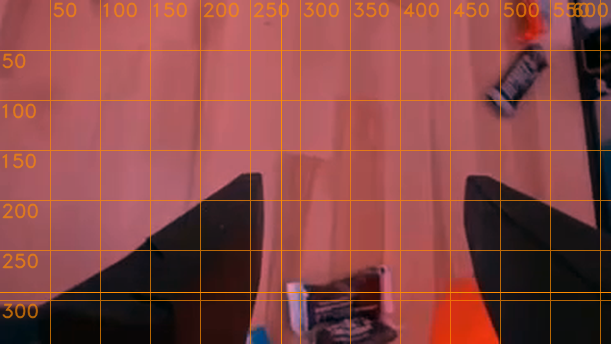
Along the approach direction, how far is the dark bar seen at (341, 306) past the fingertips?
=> 180 mm ahead.
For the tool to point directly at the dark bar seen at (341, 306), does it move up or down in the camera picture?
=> Down in the wrist-cam view.
